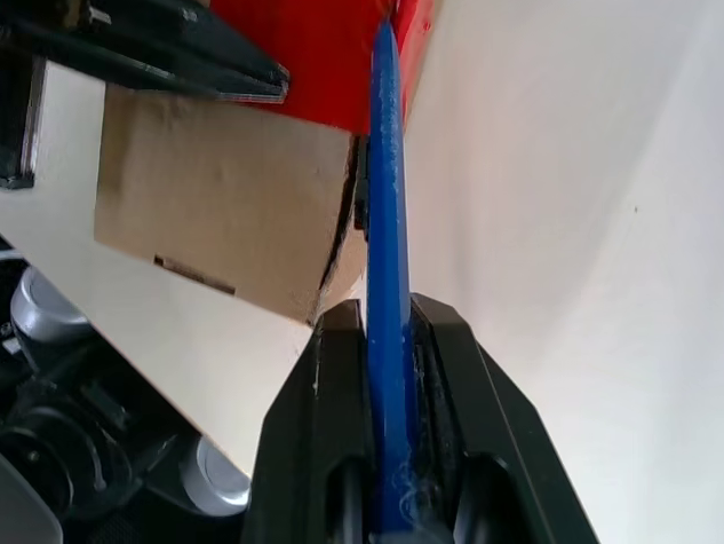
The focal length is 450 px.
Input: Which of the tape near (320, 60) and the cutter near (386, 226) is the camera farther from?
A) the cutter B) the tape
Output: B)
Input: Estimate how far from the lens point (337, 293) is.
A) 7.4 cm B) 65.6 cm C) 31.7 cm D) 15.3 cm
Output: D)
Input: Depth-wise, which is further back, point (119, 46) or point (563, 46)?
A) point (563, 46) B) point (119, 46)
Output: A)
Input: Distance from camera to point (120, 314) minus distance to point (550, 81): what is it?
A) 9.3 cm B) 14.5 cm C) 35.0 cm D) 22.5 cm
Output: A)
